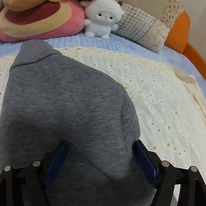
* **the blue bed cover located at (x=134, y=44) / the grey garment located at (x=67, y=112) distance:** 42.6 centimetres.
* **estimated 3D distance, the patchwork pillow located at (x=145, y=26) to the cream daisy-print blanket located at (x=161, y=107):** 33.5 centimetres.
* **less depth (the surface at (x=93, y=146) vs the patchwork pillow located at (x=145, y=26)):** The surface at (x=93, y=146).
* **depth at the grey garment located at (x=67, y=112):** 11.0 centimetres.
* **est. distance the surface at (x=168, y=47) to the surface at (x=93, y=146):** 78.8 centimetres.
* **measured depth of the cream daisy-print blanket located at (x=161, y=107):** 21.0 centimetres.
